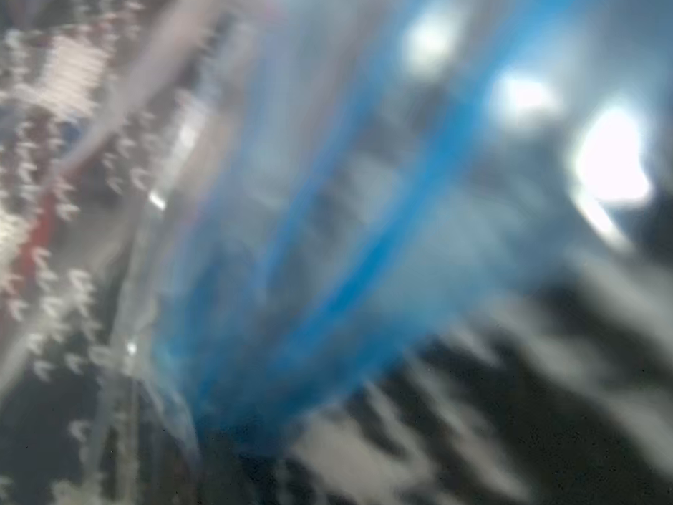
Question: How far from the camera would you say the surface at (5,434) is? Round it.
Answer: 9 centimeters.

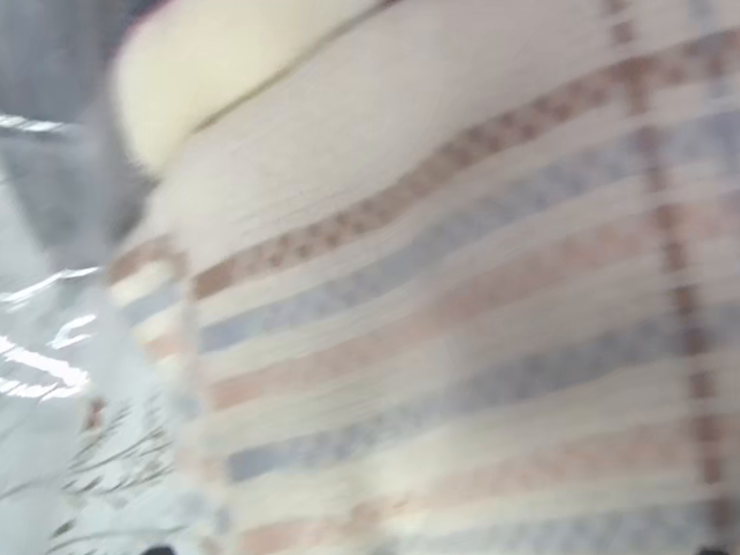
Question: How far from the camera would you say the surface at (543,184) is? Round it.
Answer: 13 centimeters.

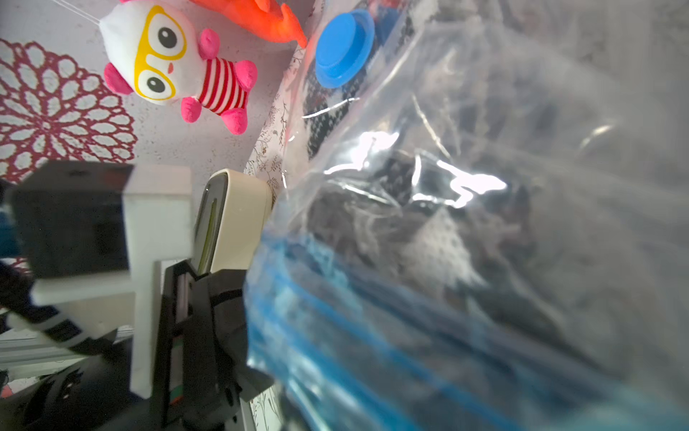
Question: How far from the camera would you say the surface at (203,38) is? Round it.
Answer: 34 centimeters.

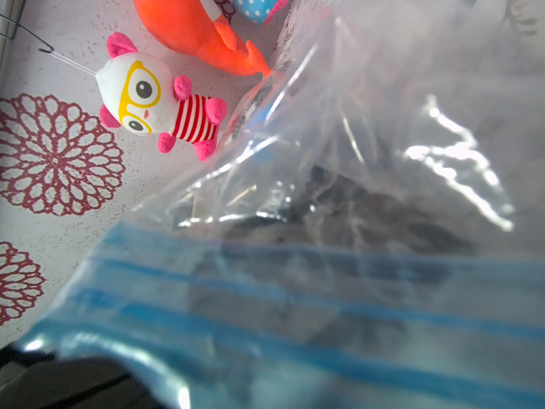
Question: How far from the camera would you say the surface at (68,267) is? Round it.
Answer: 51 centimeters.

